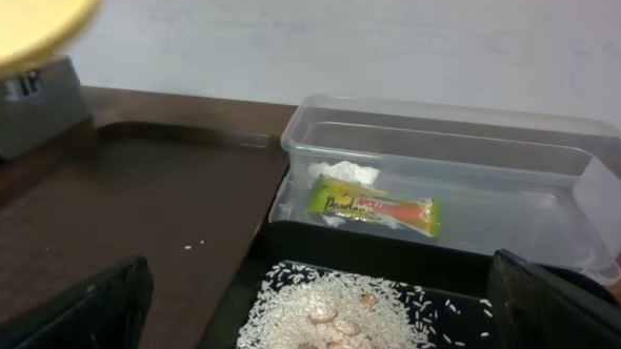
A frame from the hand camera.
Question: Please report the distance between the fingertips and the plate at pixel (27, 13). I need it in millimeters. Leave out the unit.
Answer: 383

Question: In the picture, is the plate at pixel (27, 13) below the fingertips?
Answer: no

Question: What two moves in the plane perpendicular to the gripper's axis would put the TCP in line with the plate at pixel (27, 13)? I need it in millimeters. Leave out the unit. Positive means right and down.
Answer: -267, -64

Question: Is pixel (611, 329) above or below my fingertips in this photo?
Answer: below

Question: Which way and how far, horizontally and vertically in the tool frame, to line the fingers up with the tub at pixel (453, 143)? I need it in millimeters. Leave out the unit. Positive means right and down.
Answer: 158, 75

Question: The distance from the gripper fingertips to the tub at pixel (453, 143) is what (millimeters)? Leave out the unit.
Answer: 339

